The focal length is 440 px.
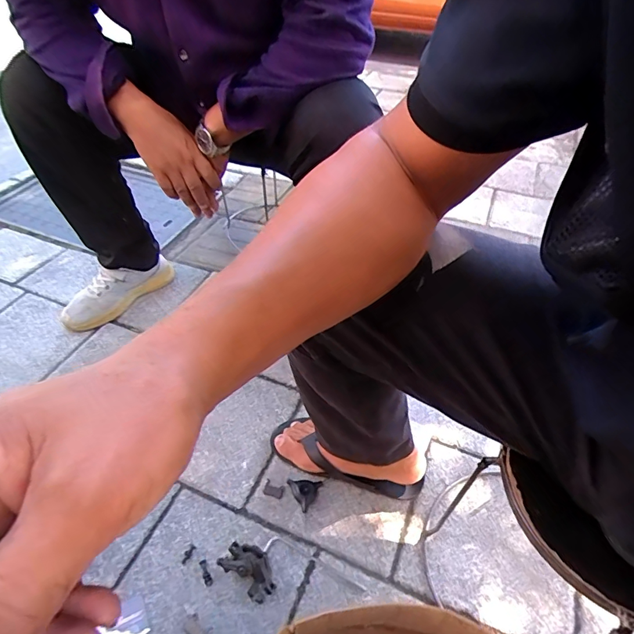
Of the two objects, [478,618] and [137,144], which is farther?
[137,144]

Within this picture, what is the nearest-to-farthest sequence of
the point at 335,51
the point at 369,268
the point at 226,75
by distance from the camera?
the point at 369,268 → the point at 335,51 → the point at 226,75

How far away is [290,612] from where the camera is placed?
61.3cm

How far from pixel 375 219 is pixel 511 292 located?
0.518 feet

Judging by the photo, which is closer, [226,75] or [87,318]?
[226,75]

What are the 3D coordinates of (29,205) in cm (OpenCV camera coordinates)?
(-84.4, -32.8, 128.1)

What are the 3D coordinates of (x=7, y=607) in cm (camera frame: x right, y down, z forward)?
(-9.0, 8.4, 12.6)

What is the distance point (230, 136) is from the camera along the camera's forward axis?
662 millimetres

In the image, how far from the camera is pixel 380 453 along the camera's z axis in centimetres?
61.0

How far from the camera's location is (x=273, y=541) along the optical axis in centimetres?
67.5

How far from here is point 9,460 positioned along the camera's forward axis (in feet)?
0.49

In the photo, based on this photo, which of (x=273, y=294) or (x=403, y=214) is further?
(x=403, y=214)

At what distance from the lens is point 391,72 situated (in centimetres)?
205.0

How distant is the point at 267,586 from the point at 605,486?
18.63 inches

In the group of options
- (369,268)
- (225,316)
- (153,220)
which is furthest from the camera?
(153,220)

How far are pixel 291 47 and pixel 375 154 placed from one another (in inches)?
14.36

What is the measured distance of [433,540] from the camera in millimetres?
675

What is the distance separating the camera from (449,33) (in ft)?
0.81

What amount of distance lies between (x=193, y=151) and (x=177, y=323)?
568 mm

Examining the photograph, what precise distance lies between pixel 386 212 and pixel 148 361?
0.18 meters

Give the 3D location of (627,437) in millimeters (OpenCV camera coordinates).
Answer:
(207, 80, 292)

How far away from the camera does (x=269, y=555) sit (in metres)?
0.66

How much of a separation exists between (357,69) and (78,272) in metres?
0.86
